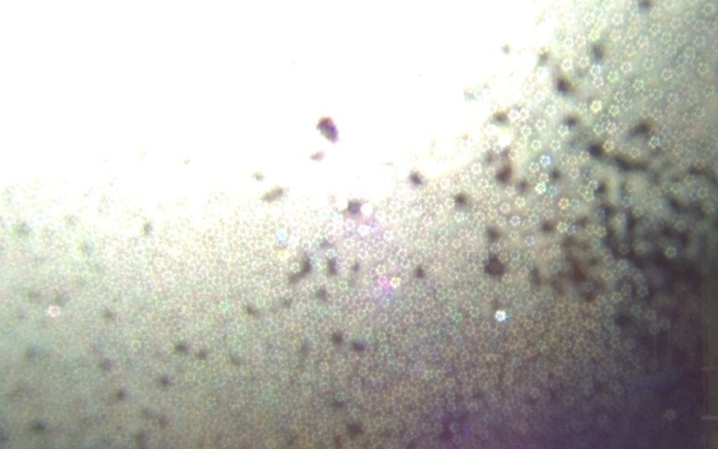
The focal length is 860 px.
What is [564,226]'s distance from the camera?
20.3 m

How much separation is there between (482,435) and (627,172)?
831 cm

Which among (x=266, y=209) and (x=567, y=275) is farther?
(x=266, y=209)

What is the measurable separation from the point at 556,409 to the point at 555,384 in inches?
12.3

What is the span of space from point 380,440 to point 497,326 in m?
2.10

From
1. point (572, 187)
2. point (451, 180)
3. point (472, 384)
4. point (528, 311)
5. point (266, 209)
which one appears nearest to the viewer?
point (472, 384)

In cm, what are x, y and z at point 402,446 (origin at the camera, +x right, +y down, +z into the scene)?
(58, 278, 1095)

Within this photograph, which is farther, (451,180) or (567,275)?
(451,180)

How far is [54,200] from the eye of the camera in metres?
21.3

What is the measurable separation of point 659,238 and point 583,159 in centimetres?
651

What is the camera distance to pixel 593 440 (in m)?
10.8

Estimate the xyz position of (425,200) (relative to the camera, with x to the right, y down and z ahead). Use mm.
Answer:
(1497, -506, 18938)

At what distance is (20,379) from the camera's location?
654 inches

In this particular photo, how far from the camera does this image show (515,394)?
9414 millimetres

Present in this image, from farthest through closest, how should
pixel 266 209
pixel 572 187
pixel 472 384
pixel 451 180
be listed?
pixel 266 209, pixel 451 180, pixel 572 187, pixel 472 384

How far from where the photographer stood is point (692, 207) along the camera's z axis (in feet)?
57.8

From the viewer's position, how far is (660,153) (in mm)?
14816

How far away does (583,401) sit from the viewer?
1064 cm

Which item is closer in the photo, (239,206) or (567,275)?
(567,275)

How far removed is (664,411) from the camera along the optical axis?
9001 mm

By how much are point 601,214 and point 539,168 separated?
341 cm

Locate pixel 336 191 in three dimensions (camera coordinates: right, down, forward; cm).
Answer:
(-45, -66, 1889)

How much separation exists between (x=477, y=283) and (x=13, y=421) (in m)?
9.10
